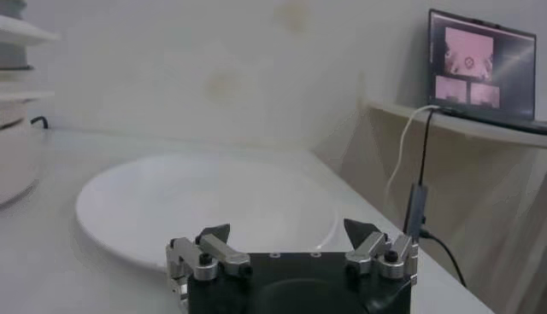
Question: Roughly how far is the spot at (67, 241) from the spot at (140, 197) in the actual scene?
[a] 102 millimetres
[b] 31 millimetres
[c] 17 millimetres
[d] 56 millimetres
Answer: [a] 102 millimetres

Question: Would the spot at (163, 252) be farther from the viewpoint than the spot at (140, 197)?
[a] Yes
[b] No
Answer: [b] No

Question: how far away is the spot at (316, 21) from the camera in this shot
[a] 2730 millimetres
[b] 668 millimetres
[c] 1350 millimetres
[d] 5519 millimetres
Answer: [b] 668 millimetres

